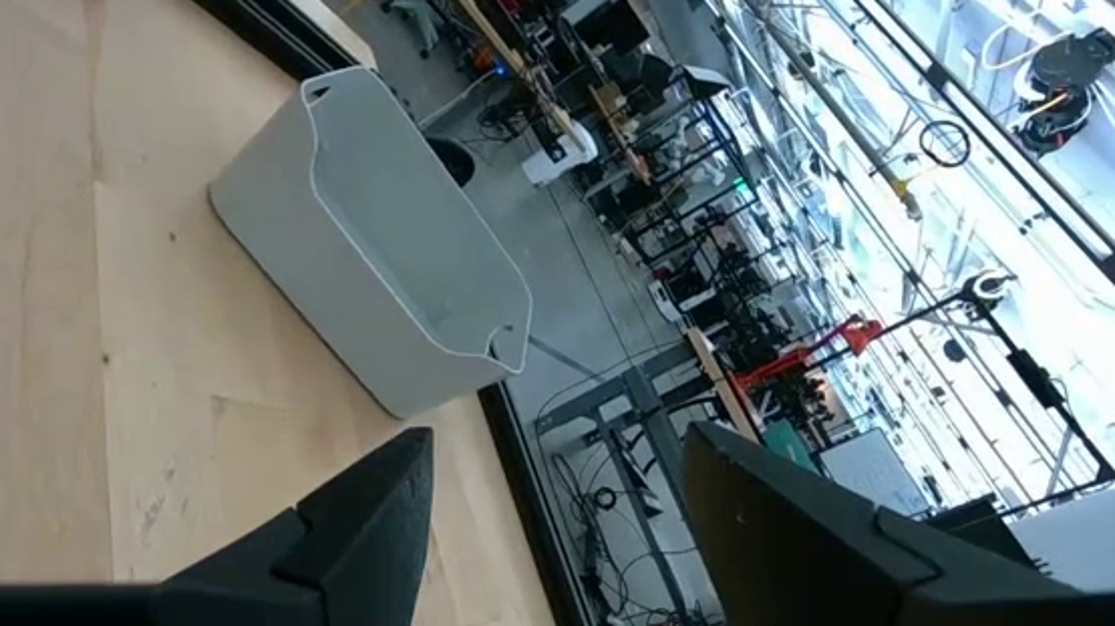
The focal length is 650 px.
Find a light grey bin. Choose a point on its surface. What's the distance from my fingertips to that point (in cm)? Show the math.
Where the fingertips would meet: pixel (558, 448), depth ≈ 10.9 cm
Light grey bin: pixel (403, 310), depth ≈ 35.2 cm
Ahead = object depth - fingertip depth = 35.2 - 10.9 = 24.3 cm
Right of the fingertips ≈ -6.0 cm
Down from the fingertips ≈ -3.3 cm
Straight-line distance = √(ahead² + right² + down²) = √(24.3² + (-6.0)² + (-3.3)²) = 25.2 cm
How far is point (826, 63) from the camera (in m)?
4.331
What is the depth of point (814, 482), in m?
0.082
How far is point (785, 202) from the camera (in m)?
4.394
